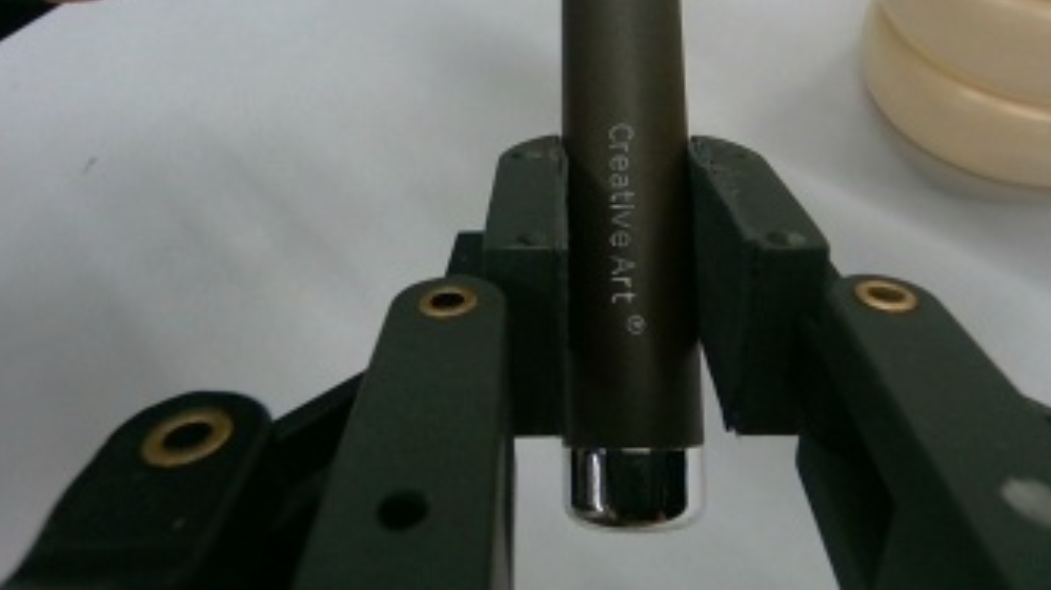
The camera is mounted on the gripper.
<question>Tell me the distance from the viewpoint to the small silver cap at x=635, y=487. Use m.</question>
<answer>~0.079 m</answer>
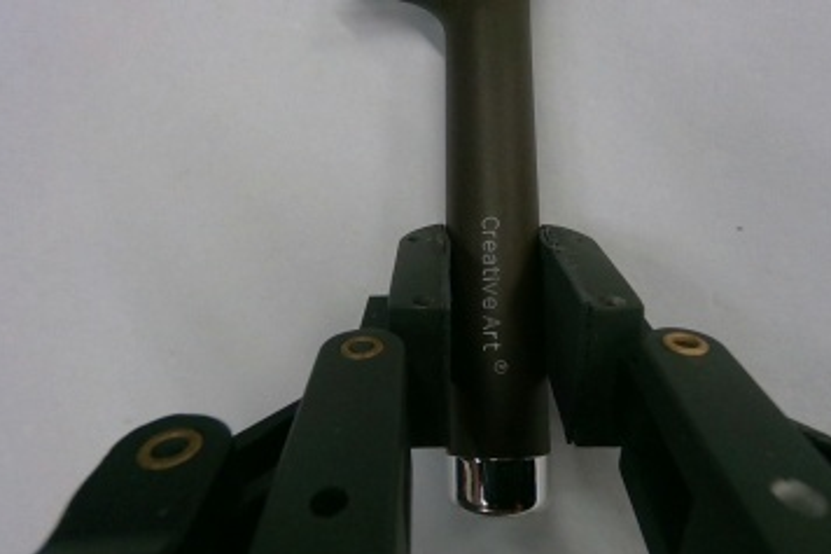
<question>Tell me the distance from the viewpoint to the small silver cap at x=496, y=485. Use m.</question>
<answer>~0.077 m</answer>
